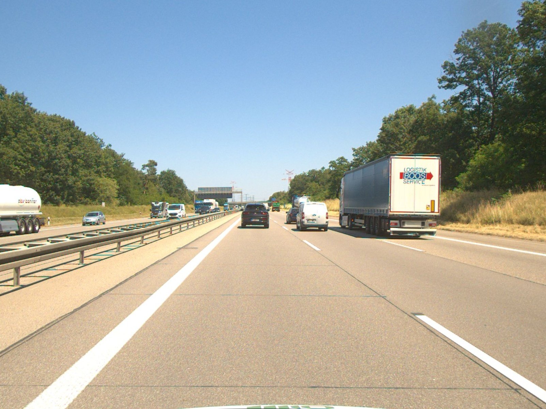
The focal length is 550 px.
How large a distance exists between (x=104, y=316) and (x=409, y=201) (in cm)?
2093

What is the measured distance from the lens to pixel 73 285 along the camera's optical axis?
10.7m

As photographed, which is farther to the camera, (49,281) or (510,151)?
(510,151)

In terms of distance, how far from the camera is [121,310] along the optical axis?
26.4ft

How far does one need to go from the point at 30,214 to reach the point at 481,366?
3948 centimetres

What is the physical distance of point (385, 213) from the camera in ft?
93.0

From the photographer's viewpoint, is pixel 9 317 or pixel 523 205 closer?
pixel 9 317

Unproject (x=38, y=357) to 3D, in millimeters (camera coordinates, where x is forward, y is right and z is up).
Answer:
(5570, -2388, -1489)

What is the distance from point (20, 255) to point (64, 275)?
8.97 ft

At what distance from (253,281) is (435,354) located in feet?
19.9

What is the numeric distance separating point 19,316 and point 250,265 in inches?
296

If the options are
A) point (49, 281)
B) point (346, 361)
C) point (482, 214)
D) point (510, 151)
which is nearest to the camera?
point (346, 361)

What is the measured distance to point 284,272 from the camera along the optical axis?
12.9 m

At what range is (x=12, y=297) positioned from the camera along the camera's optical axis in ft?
30.4

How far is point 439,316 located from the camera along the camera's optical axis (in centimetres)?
786

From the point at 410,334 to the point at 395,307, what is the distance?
74.9 inches

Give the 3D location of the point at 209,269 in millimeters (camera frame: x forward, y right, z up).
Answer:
(13522, -1560, -1524)

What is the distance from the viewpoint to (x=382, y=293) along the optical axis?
10.1 meters

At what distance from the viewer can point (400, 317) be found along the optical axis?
7897 mm

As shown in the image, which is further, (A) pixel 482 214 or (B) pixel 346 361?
(A) pixel 482 214

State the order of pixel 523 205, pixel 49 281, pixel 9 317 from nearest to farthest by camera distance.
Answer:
pixel 9 317
pixel 49 281
pixel 523 205

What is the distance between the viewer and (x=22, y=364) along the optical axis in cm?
532

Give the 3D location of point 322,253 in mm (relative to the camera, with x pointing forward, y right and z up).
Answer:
(18426, 1642, -1573)
